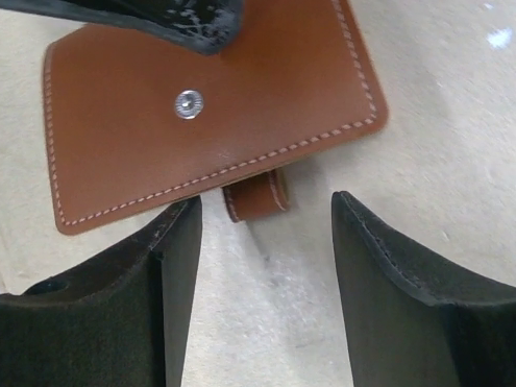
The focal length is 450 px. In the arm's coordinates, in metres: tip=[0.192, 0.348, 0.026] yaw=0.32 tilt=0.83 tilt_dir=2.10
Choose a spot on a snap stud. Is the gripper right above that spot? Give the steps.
Snap stud: at (187, 103)
Spot straight below the gripper: (266, 198)
Gap right in the image ~ -0.022 m
Gap up in the image ~ 0.032 m
Image right, in the arm's axes = (cos(yaw), sin(yaw)) = (cos(0.32), sin(0.32)) = (0.949, 0.315)
Image up, in the arm's axes = (-sin(yaw), cos(yaw)) = (-0.315, 0.949)
Move = gap right * image right + gap up * image up = -0.022 * (0.949, 0.315) + 0.032 * (-0.315, 0.949) = (-0.031, 0.023) m
Goal = tip + move = (0.192, 0.348) + (-0.031, 0.023) = (0.161, 0.371) m
Distance to move = sqrt((-0.031)**2 + 0.023**2) = 0.039 m
Lined up (within 0.02 m)? 0.039 >= 0.02, so no
